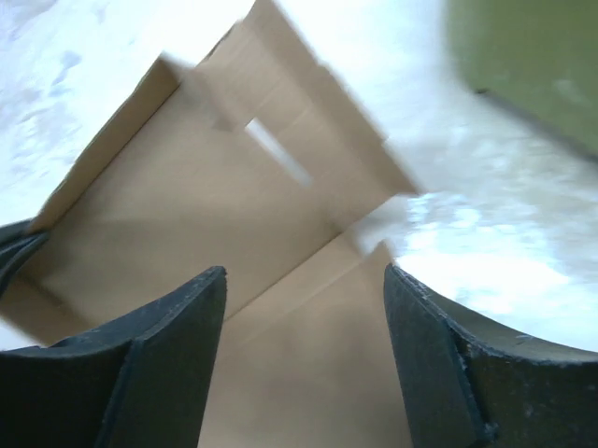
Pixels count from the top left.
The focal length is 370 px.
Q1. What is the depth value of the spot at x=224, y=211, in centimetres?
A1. It's about 22.9 centimetres away.

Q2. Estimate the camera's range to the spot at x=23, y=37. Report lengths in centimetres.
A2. I'd say 43.4 centimetres.

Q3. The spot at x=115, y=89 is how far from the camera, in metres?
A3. Close to 0.372 metres.

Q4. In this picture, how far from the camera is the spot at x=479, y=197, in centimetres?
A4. 25.1 centimetres or so.

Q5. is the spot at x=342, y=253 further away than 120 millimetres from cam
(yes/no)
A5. yes

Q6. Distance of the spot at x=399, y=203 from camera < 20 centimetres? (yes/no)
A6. no

